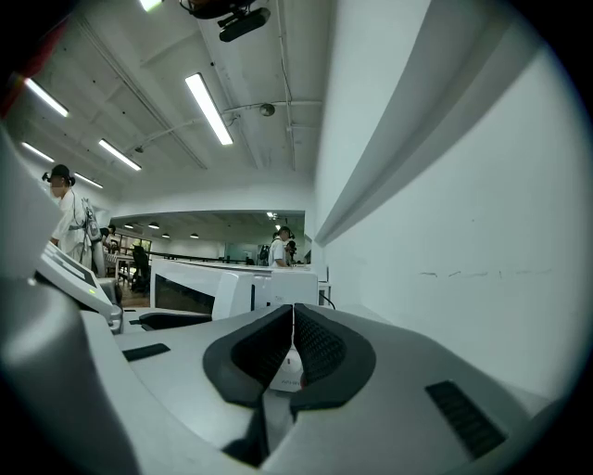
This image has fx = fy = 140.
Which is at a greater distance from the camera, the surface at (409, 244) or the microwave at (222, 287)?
That would be the surface at (409, 244).
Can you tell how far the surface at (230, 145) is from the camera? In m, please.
Maybe 2.51 m.
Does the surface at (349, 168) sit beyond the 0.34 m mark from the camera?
Yes
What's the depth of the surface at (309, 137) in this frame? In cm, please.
Looks like 208 cm.
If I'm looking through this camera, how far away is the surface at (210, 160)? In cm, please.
That's 294 cm.
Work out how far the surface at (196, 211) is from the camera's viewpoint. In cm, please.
Depth: 301 cm.
